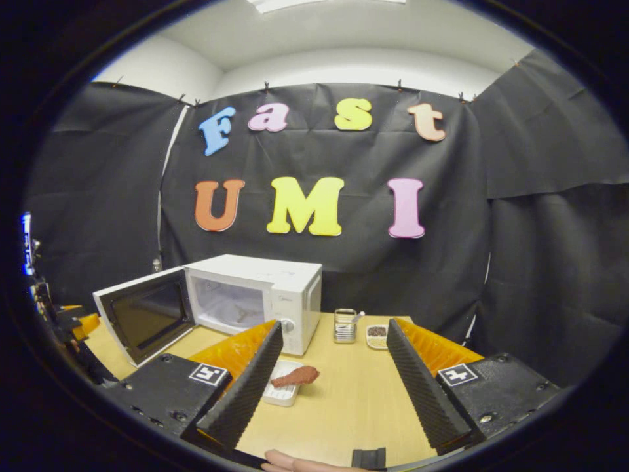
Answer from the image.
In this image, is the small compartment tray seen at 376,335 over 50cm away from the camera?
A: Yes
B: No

A

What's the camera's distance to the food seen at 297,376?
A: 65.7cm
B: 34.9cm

B

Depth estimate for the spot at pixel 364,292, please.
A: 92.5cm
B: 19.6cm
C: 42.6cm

A

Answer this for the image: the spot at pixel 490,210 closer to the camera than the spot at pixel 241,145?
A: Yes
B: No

A

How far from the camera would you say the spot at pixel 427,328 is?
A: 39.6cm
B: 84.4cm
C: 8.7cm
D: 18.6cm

B

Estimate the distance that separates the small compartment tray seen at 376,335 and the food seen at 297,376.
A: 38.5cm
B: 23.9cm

A

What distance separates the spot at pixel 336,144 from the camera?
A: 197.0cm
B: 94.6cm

B

